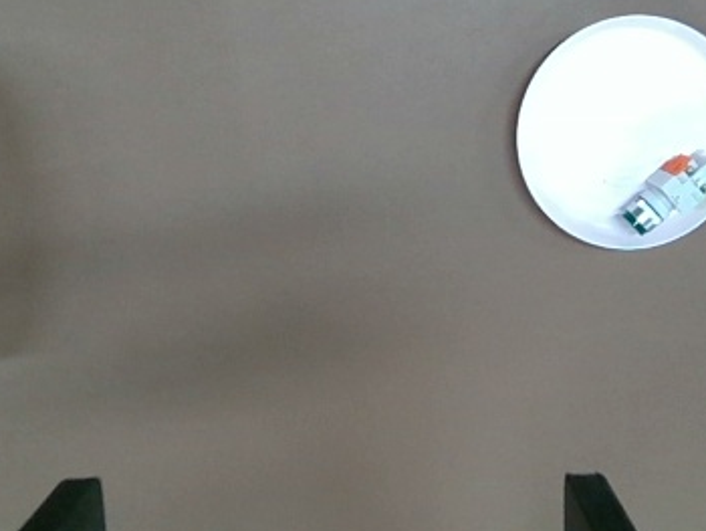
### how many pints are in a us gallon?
8 pints

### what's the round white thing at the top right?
it looks like a white plate, partly cut off by the edge of the photo.

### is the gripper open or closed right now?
it's open, with its two fingers spread wide apart.

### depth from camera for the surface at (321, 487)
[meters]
0.700

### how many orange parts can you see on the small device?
there's one orange part on it.

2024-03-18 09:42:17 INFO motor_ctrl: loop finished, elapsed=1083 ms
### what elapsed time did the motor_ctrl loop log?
1083 ms

